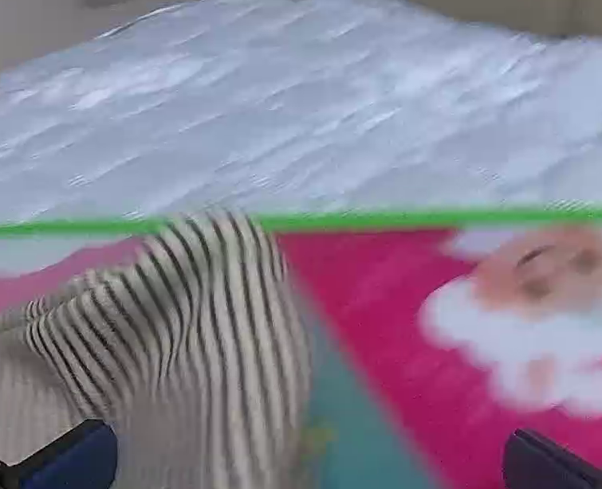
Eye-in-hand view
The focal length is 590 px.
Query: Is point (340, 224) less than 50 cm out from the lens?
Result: Yep
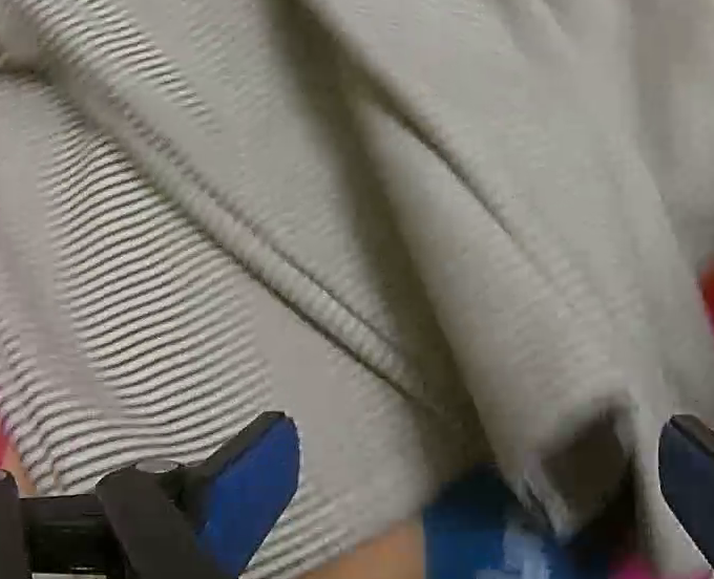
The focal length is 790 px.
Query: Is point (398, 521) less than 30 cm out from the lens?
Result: Yep
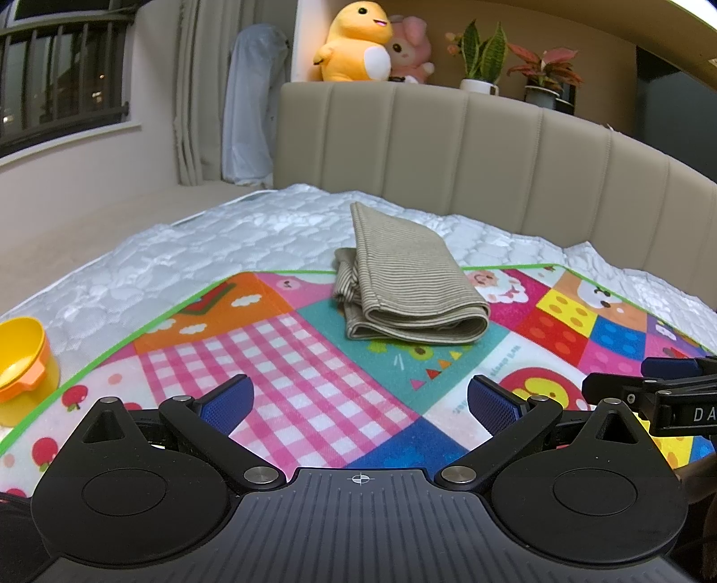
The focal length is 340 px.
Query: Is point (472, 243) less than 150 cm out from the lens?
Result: Yep
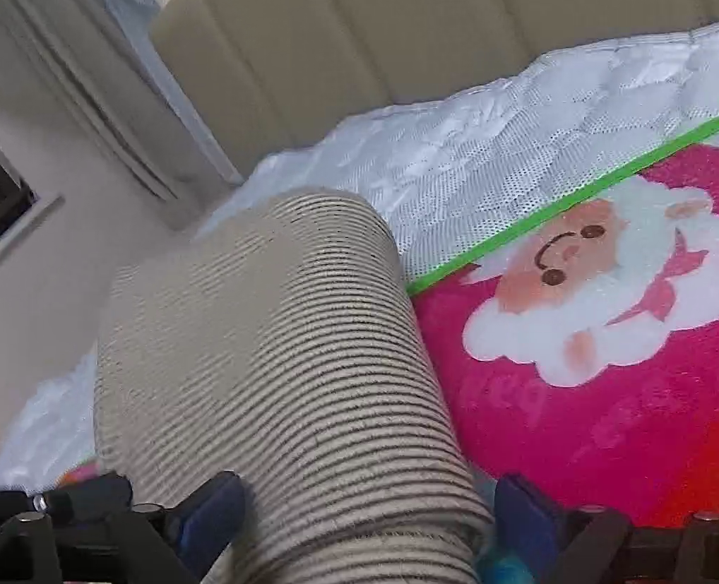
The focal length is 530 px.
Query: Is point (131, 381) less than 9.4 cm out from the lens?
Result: Nope
